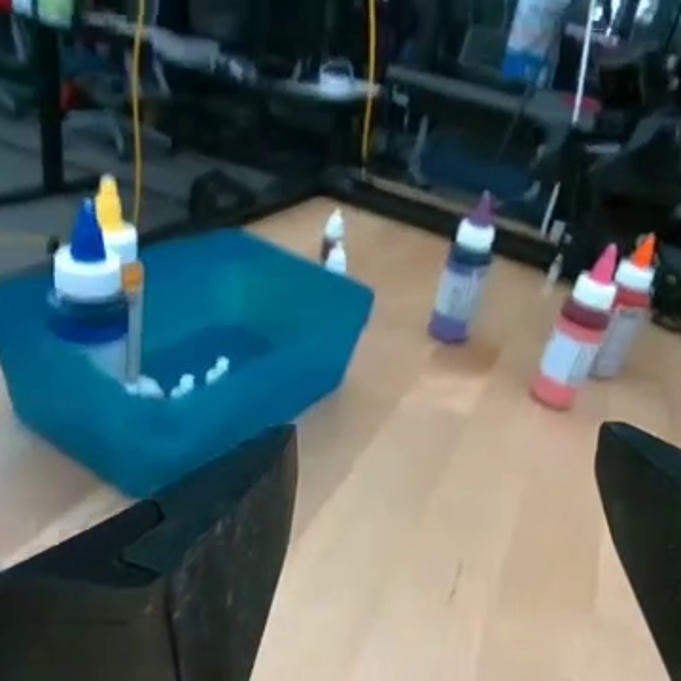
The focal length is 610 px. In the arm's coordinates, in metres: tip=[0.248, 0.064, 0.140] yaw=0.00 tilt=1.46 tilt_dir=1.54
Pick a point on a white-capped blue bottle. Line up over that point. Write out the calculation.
White-capped blue bottle: at (86, 286)
Where the gripper would land: below the image
Error right in the image ~ -0.137 m
Error up in the image ~ 0.163 m
Image right, in the arm's axes = (cos(yaw), sin(yaw)) = (cos(0.00), sin(0.00)) = (1.000, 0.000)
Image up, in the arm's axes = (-sin(yaw), cos(yaw)) = (0.000, 1.000)
Move = error right * image right + error up * image up = -0.137 * (1.000, 0.000) + 0.163 * (0.000, 1.000) = (-0.137, 0.163) m
Goal = tip + move = (0.248, 0.064) + (-0.137, 0.163) = (0.111, 0.227) m
Length of the move = sqrt((-0.137)**2 + 0.163**2) = 0.213 m
Already lined up (within 0.02 m)? 0.213 >= 0.02, so no
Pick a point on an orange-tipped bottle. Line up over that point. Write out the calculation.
Orange-tipped bottle: at (112, 214)
Where the gripper would land: below the image
Error right in the image ~ -0.142 m
Error up in the image ~ 0.202 m
Image right, in the arm's axes = (cos(yaw), sin(yaw)) = (cos(0.00), sin(0.00)) = (1.000, 0.000)
Image up, in the arm's axes = (-sin(yaw), cos(yaw)) = (0.000, 1.000)
Move = error right * image right + error up * image up = -0.142 * (1.000, 0.000) + 0.202 * (0.000, 1.000) = (-0.142, 0.202) m
Goal = tip + move = (0.248, 0.064) + (-0.142, 0.202) = (0.106, 0.266) m
Length of the move = sqrt((-0.142)**2 + 0.202**2) = 0.247 m
Already lined up (within 0.02 m)? 0.247 >= 0.02, so no
